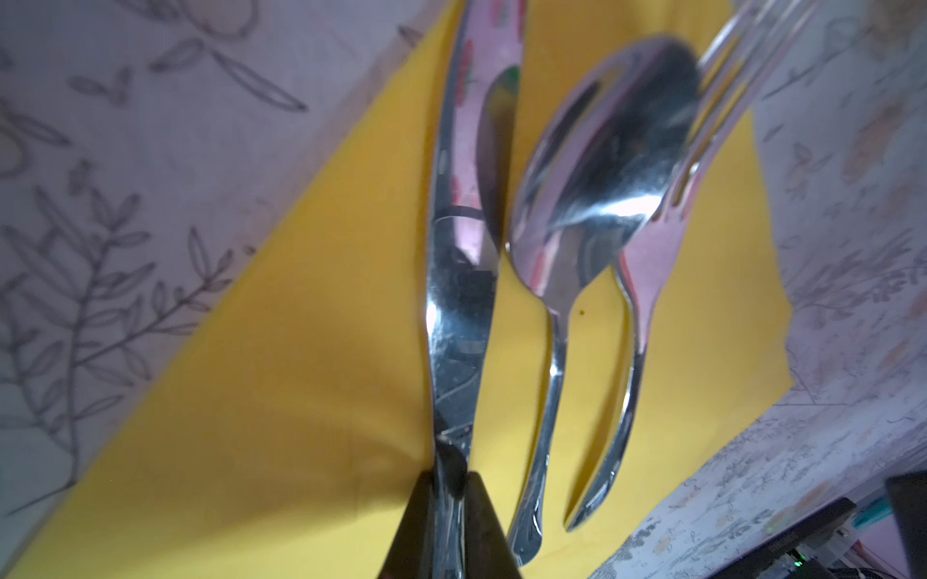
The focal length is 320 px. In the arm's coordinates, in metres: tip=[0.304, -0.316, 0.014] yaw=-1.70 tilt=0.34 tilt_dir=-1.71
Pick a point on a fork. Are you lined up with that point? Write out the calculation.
Fork: at (758, 34)
Spot straight below the gripper: (447, 491)
Error right in the image ≈ 0.069 m
Error up in the image ≈ 0.105 m
Image right, in the arm's axes = (cos(yaw), sin(yaw)) = (cos(-1.70), sin(-1.70)) = (-0.129, -0.992)
Image up, in the arm's axes = (-sin(yaw), cos(yaw)) = (0.992, -0.129)
Move = error right × image right + error up × image up = 0.069 × (-0.129, -0.992) + 0.105 × (0.992, -0.129) = (0.095, -0.082) m
Target = tip + move = (0.304, -0.316) + (0.095, -0.082) = (0.399, -0.398) m
Length of the move = √(0.095² + (-0.082)²) = 0.125 m
Lined up (within 0.02 m)? 0.125 ≥ 0.02, so no
